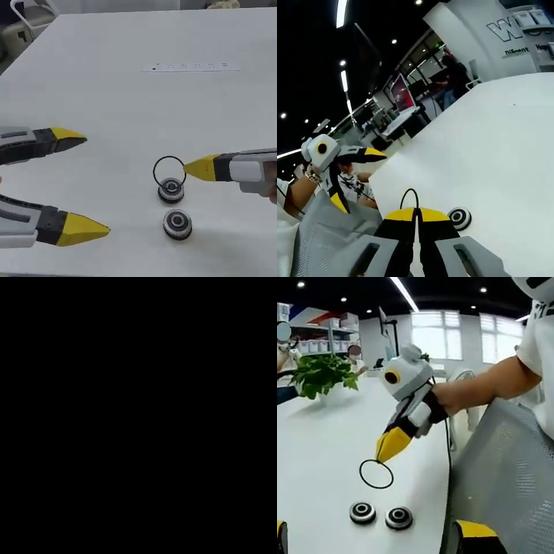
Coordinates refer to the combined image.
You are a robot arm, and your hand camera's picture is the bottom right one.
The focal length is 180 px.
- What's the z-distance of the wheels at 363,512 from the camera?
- 235 mm
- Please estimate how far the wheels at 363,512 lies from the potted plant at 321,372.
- 769 mm
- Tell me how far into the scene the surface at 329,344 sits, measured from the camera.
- 3202 mm
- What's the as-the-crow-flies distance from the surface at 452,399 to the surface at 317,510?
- 318 mm
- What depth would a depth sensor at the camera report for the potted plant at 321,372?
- 785 mm
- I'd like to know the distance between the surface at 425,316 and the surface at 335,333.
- 3106 mm
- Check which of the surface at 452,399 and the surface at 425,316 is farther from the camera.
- The surface at 425,316
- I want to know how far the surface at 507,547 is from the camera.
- 137 mm
